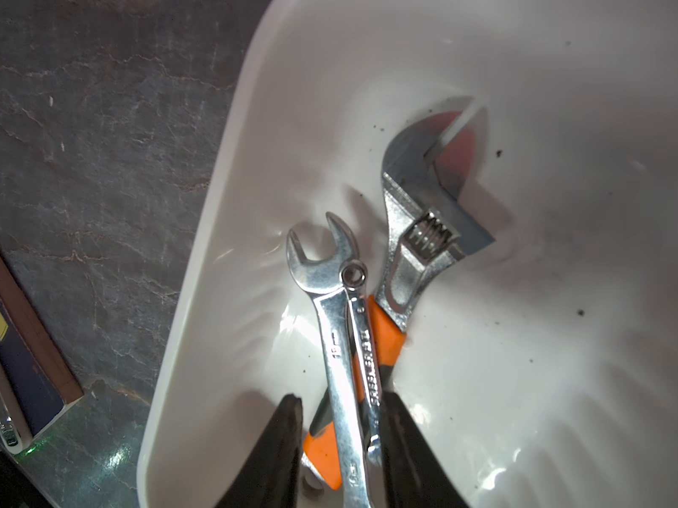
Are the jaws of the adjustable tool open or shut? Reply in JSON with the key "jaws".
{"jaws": "open"}
Could you check which is nearer to the camera, the spot at x=604, y=307 or the spot at x=52, y=187? Answer in a sentence.
Looking at the spot at x=604, y=307 and the spot at x=52, y=187, what sits nearer the lens is the spot at x=604, y=307.
The spot at x=287, y=390 is how far from the camera? Give it in cm. Answer in a sentence.
From where the picture was taken, the spot at x=287, y=390 is about 17.3 cm away.
How far from the camera would you say the white storage box at x=248, y=229 is? Give it in cm. Answer in a sentence.
The white storage box at x=248, y=229 has a depth from the camera of 11.4 cm.
Camera-to-spot at x=136, y=188 range? Give it in cm. Answer in a sentence.
The camera depth at the spot at x=136, y=188 is 18.9 cm.
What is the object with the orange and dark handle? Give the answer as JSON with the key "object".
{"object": "adjustable wrench"}
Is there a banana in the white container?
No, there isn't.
